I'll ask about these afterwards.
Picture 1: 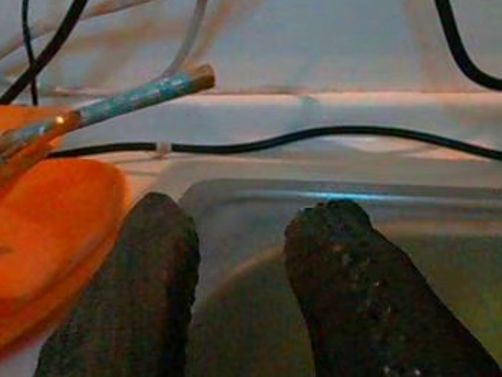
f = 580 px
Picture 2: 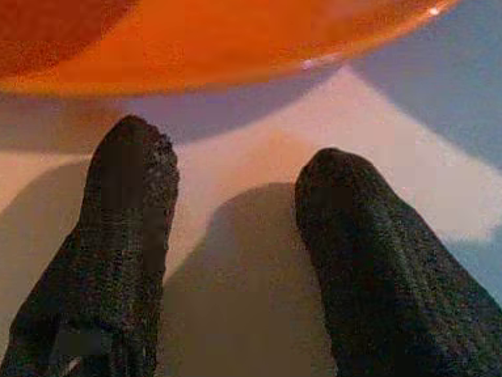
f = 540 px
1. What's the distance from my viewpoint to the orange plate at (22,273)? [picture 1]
24.3 centimeters
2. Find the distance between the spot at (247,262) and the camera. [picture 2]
10.3 centimeters
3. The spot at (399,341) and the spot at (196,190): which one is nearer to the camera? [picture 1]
the spot at (399,341)
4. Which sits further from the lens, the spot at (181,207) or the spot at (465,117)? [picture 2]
the spot at (465,117)
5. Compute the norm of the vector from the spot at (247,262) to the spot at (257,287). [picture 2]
0.5 centimeters
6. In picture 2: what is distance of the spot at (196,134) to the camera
11.7 centimeters
